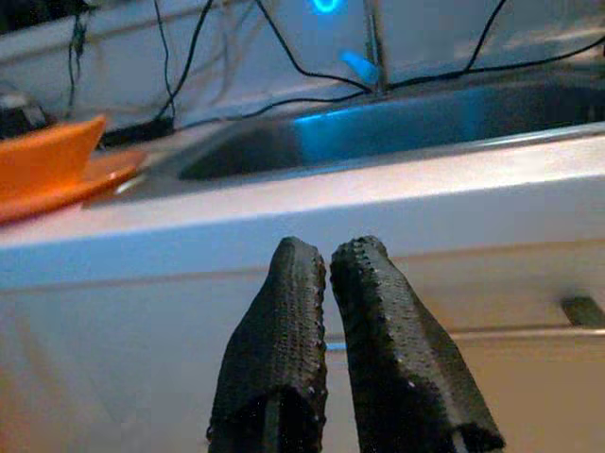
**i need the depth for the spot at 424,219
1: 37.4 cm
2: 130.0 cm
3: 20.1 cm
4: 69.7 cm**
3

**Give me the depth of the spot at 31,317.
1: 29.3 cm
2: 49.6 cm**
1

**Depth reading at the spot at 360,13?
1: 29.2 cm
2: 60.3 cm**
2

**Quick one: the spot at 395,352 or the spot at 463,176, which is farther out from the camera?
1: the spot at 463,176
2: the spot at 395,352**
1

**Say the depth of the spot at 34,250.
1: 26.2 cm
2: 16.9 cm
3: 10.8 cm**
1

